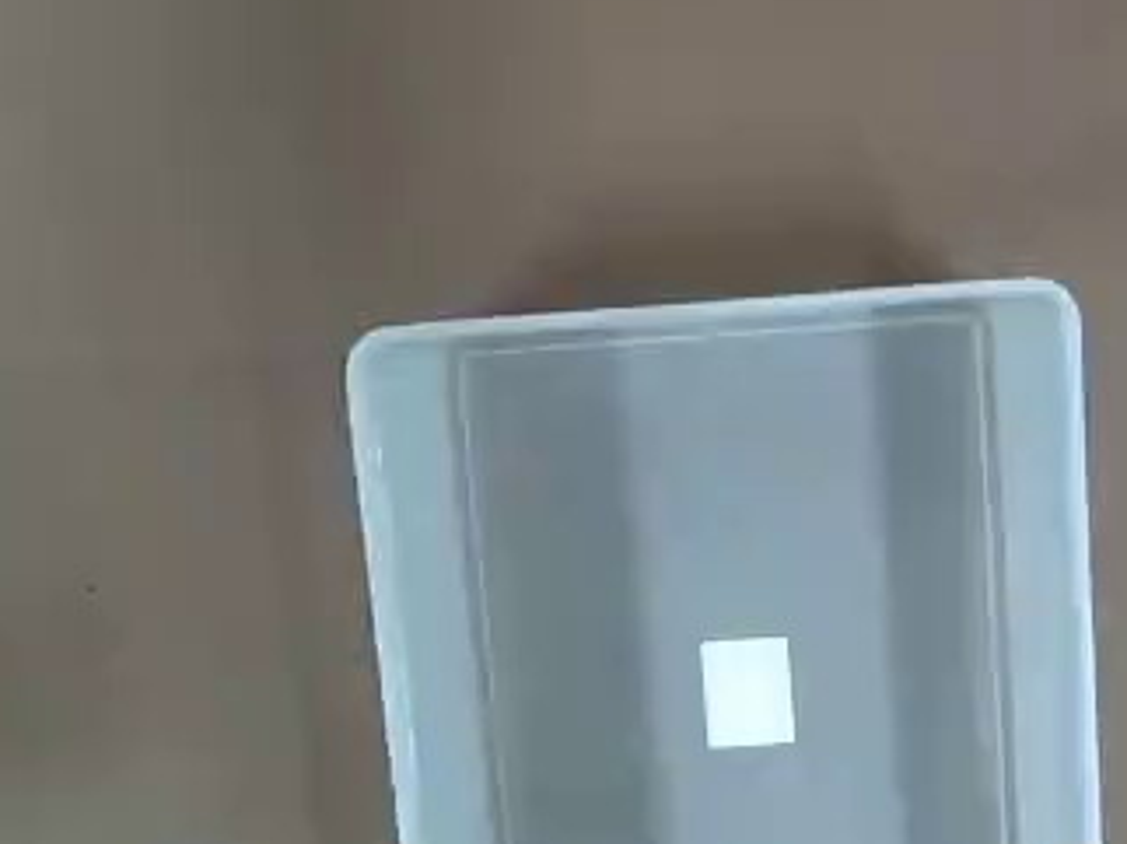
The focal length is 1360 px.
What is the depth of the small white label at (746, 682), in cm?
56.7
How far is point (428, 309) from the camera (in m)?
0.53
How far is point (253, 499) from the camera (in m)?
0.54
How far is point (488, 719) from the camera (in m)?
0.55
